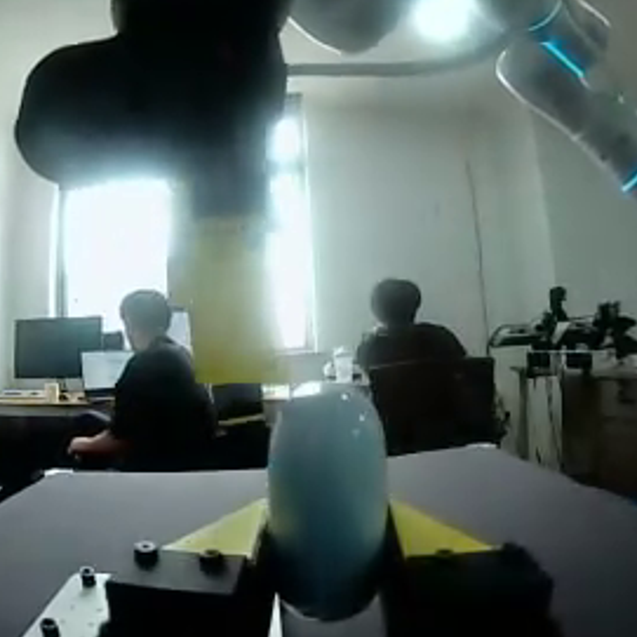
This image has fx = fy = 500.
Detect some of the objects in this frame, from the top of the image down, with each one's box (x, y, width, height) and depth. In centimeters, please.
1. computer monitor: [14, 315, 87, 66]; 230.0 cm
2. computer monitor: [82, 350, 52, 47]; 212.8 cm

